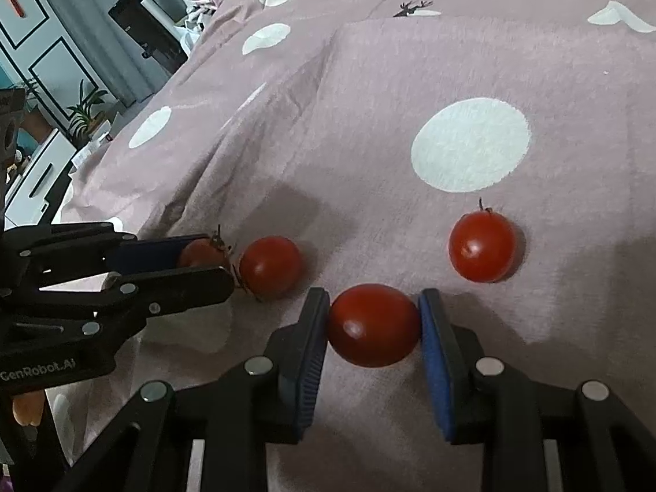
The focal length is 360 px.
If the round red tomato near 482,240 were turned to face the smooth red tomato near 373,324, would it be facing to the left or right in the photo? left
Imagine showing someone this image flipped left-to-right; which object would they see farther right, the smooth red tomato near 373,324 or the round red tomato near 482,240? the smooth red tomato
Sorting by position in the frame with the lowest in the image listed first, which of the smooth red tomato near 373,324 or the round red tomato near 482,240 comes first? the smooth red tomato
